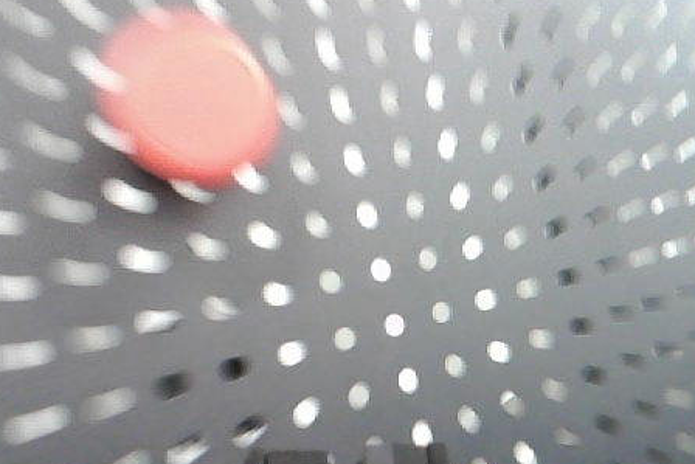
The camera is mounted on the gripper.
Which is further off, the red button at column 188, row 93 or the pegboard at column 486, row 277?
The pegboard

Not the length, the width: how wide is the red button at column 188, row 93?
0.036 meters

